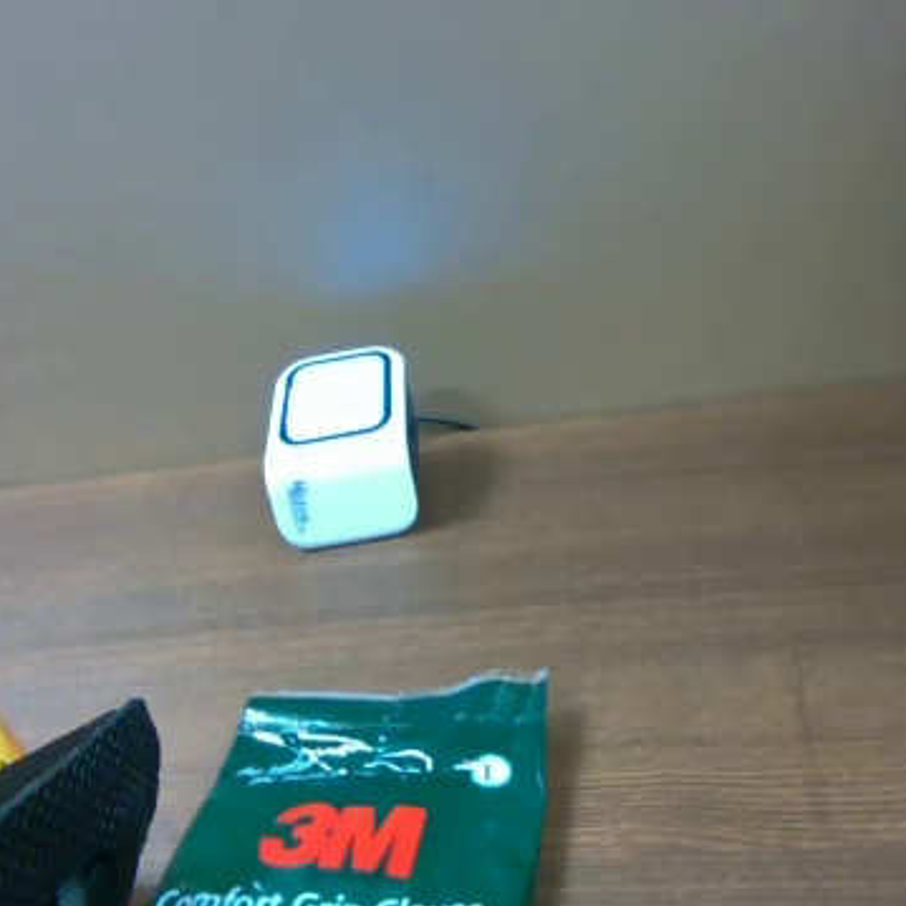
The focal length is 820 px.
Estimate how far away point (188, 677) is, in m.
0.420
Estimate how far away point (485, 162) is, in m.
0.556
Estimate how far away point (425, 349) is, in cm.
62.1
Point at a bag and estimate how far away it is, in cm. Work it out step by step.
Position in the image: (372, 808)
Edges: (213, 789), (543, 789)
Apparent size = 543 - 213 = 330 px
Actual size: about 13.2 cm
Depth = focal length * actual size / apparent size = 820 * 13.2 / 330 = 32.8 cm
